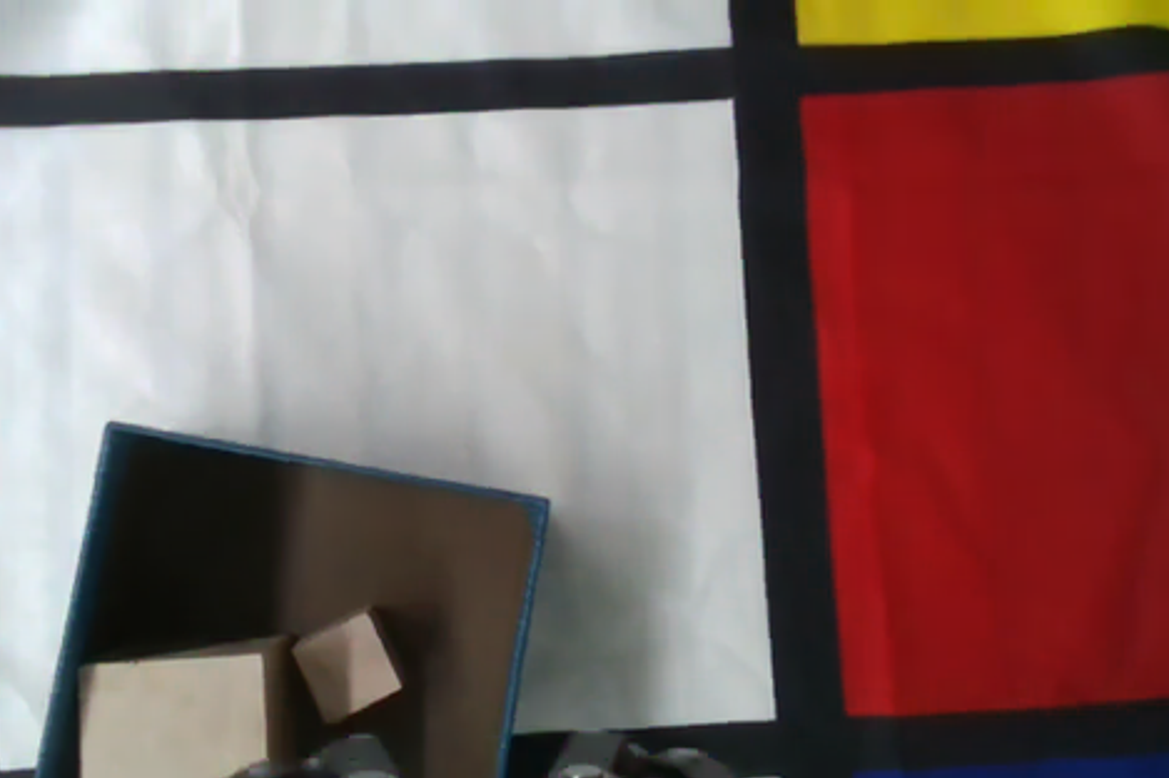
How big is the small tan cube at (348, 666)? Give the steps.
True size ≈ 3.1 cm
Edges: (330, 628), (367, 707)
Size in pixels = sqrt((367 - 330)^2 + (707 - 628)^2) = 87 px
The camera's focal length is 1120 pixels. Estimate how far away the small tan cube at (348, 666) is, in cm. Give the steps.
Depth = focal length * true size / size in pixels = 1120 * 3.1 / 87 = 39.9 cm
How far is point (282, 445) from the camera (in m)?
0.44
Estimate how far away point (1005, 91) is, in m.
0.45
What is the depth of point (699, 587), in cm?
43.8
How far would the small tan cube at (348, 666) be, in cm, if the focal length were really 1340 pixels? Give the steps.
Depth = focal length * true size / size in pixels = 1340 * 3.1 / 87 = 47.7 cm
